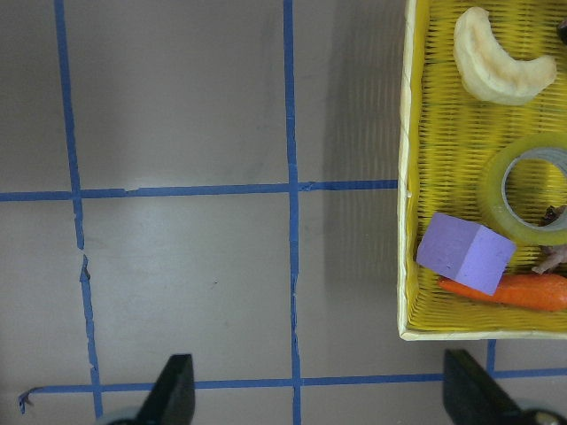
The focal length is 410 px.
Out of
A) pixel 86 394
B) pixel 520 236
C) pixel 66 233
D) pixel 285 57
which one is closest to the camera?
pixel 520 236

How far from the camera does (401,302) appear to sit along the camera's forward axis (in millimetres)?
411

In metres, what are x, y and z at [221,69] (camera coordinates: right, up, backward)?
(-0.069, 0.157, -0.446)

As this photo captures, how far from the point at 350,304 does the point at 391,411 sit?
0.501 feet

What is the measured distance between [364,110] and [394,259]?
0.18 metres

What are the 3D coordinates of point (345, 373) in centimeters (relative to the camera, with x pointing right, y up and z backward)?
(7.6, -19.6, -50.7)

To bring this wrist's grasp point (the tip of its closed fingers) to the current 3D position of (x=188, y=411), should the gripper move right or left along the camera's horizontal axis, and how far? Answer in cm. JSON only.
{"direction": "left", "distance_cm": 4.5}

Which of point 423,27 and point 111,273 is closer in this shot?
point 423,27

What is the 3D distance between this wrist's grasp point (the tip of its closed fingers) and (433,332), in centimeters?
29.7

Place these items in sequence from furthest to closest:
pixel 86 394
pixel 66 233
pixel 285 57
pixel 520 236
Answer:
pixel 86 394, pixel 66 233, pixel 285 57, pixel 520 236

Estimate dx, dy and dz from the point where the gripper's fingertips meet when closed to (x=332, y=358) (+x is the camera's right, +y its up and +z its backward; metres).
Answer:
(0.047, -0.119, -0.343)

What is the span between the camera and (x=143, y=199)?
1.540 feet

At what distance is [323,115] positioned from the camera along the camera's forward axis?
1.492ft

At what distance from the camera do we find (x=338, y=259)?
48.3 centimetres

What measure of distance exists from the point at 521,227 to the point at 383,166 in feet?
0.50

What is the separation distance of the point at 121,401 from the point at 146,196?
0.861 ft

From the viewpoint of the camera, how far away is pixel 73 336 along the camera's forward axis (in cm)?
49.7

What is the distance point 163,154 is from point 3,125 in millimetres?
180

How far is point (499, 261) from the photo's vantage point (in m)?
0.41

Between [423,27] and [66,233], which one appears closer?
[423,27]

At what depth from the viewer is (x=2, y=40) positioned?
1.441 ft

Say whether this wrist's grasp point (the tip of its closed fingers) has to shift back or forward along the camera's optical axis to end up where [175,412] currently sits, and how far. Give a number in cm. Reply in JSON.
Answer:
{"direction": "back", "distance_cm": 3.7}

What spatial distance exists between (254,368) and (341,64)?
1.217ft

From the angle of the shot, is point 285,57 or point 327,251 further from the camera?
point 327,251

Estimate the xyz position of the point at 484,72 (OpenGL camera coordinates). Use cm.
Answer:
(19.4, 13.8, -39.8)

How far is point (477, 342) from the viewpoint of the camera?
0.50 metres

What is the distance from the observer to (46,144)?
0.46 meters
